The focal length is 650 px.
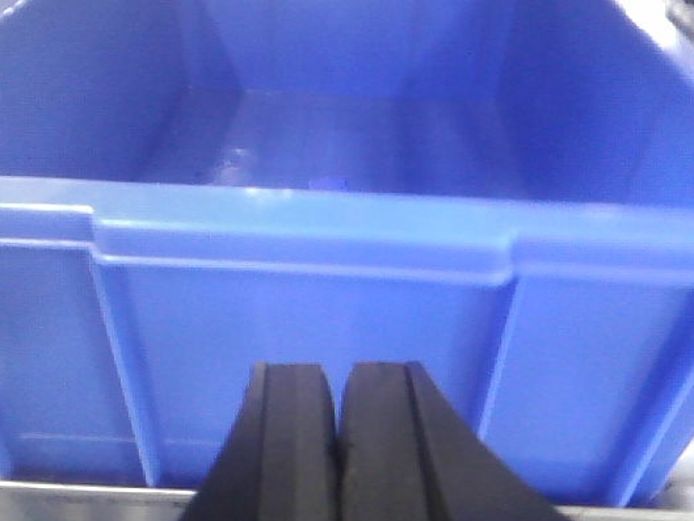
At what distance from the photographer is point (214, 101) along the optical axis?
2.006 ft

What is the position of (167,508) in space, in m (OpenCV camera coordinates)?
(-0.074, 0.103, 0.275)

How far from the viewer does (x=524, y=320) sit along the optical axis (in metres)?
0.22

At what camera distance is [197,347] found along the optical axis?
0.23 meters

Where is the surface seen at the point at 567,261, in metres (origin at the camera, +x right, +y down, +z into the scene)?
(0.065, 0.000, 0.192)

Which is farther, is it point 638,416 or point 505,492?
point 638,416

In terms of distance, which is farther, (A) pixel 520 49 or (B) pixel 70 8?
(A) pixel 520 49

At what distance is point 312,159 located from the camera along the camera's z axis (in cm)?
53.6

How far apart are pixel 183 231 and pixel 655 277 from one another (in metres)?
0.14

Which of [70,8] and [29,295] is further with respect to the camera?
[70,8]

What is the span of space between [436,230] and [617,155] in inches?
8.42

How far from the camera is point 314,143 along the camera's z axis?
55.6cm

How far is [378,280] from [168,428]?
11.9 cm

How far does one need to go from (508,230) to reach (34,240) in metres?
0.14

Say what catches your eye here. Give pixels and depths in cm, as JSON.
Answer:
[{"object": "rail", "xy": [25, 508], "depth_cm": 27.6}]

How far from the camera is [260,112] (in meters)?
0.60

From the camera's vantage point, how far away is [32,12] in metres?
0.34

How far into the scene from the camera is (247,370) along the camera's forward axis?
0.795 ft
